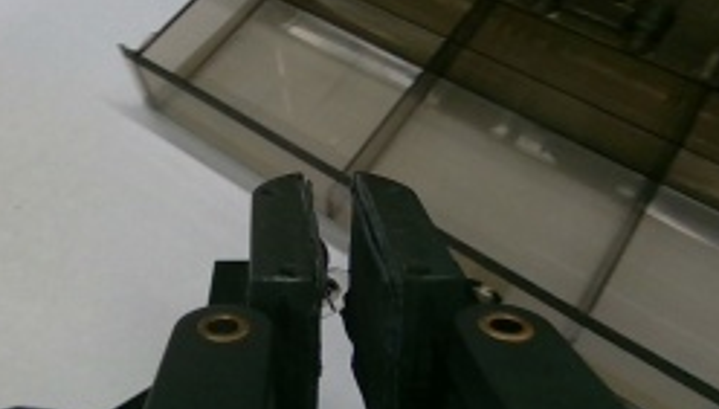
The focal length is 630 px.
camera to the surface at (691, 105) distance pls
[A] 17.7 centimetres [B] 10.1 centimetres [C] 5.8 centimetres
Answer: [A] 17.7 centimetres
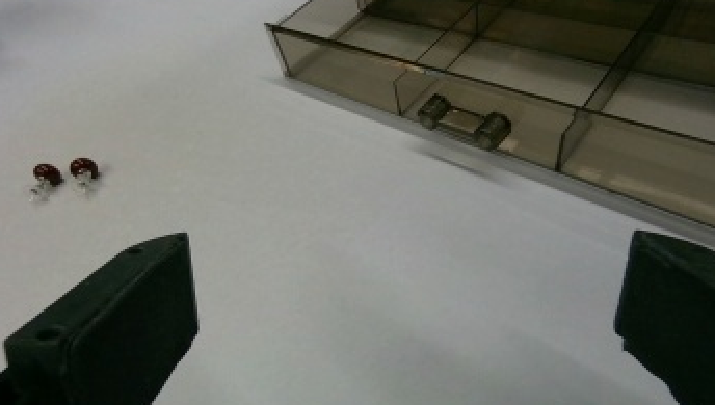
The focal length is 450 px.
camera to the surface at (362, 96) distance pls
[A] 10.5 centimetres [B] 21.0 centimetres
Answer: [B] 21.0 centimetres
